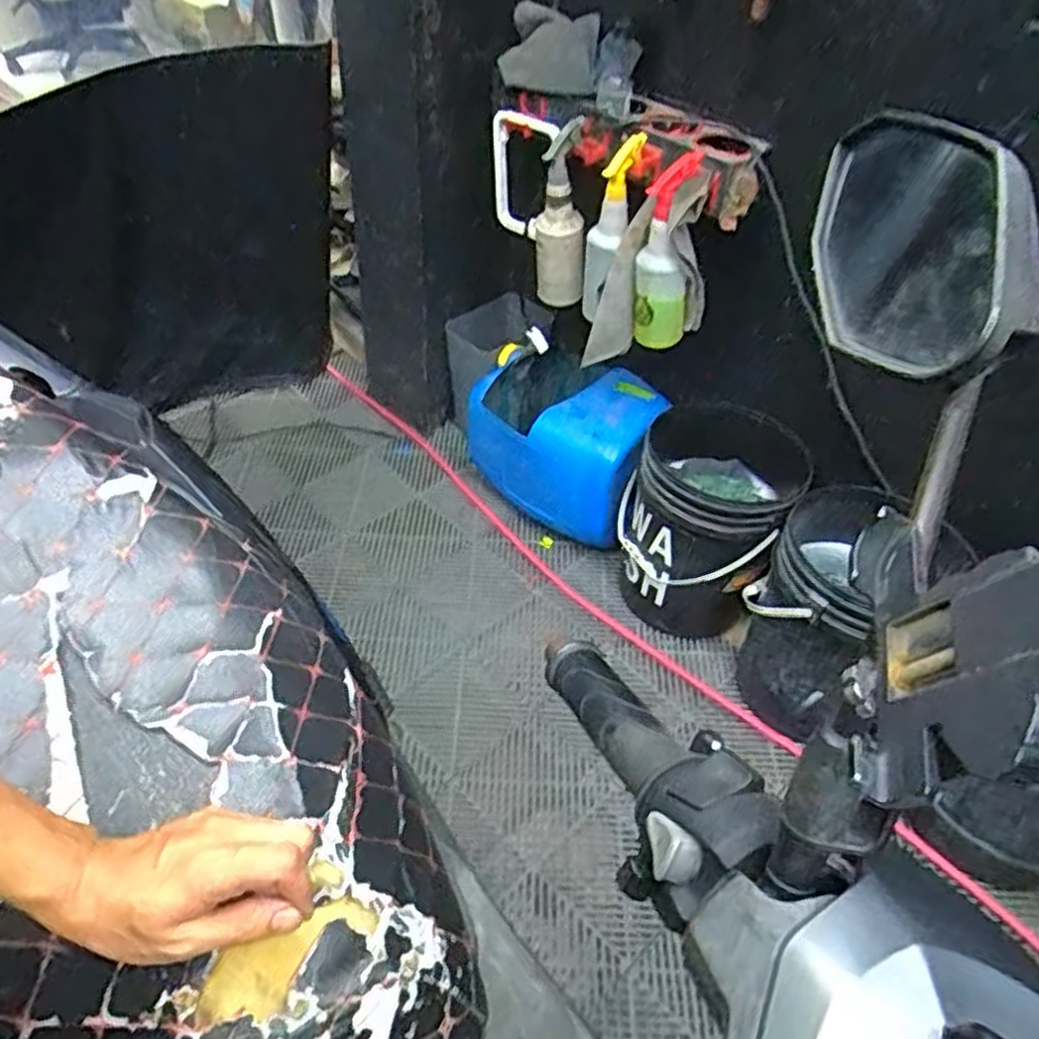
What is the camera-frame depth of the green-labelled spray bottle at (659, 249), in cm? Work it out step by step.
Edge pixels: (684, 153), (663, 350)
Actual size parallel to the image plane ~ 32.9 cm
Size in pixels = sqrt((684 - 663)**2 + (350 - 153)**2) = 198 px
Focal length ~ 780 px
Distance from the camera = focal length * actual size / size in pixels = 780 * 32.9 / 198 = 129.6 cm
